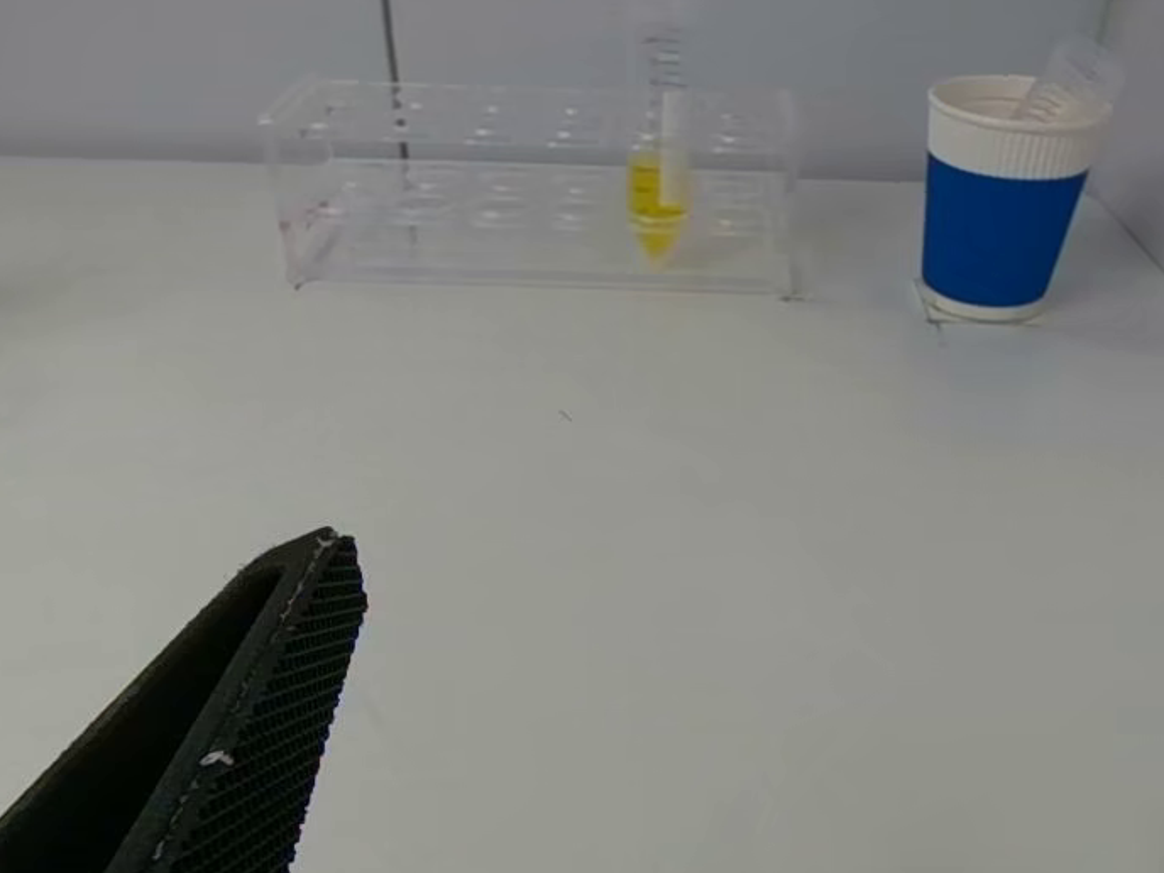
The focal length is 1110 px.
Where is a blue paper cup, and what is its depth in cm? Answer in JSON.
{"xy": [1010, 164], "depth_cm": 45.3}
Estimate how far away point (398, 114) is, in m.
0.649
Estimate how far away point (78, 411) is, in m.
0.418
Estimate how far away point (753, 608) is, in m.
0.338
